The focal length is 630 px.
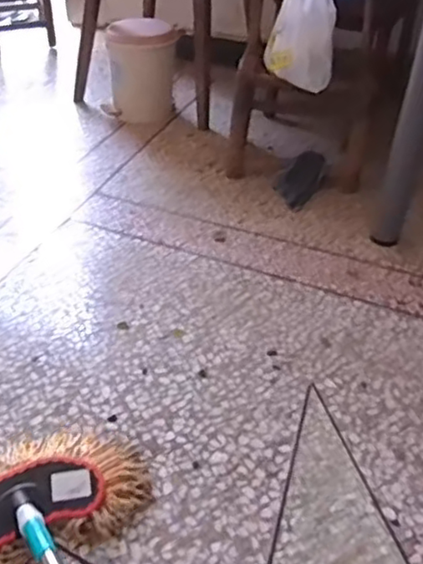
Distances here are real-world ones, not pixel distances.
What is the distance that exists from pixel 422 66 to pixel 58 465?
123.7 cm

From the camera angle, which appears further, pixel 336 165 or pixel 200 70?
pixel 200 70

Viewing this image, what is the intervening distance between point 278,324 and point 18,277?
23.83 inches

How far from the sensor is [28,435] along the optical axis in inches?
43.17

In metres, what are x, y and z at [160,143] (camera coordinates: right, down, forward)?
(-0.179, -0.473, 2.075)

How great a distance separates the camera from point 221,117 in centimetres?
233.2

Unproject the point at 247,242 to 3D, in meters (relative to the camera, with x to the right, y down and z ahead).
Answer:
(0.083, -0.107, 1.614)

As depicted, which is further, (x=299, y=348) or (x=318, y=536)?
(x=299, y=348)

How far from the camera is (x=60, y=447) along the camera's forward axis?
1061 millimetres

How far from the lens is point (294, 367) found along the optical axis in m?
1.285

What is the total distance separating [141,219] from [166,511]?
2.772 ft

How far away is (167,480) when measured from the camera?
1.062m

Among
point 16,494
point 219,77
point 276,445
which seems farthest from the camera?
point 219,77

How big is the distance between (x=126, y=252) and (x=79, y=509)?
70.5 cm

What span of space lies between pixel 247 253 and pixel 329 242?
0.219 m

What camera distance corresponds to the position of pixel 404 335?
137.2 cm

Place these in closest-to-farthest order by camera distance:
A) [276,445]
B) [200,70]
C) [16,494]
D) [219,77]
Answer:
1. [16,494]
2. [276,445]
3. [200,70]
4. [219,77]

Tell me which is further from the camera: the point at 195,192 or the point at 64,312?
the point at 195,192

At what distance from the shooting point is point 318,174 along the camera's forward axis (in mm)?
1817

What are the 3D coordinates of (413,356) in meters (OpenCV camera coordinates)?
(0.395, 0.141, 1.324)

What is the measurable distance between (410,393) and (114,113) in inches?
55.79

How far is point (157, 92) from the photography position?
86.95 inches

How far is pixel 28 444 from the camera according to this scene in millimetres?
1065
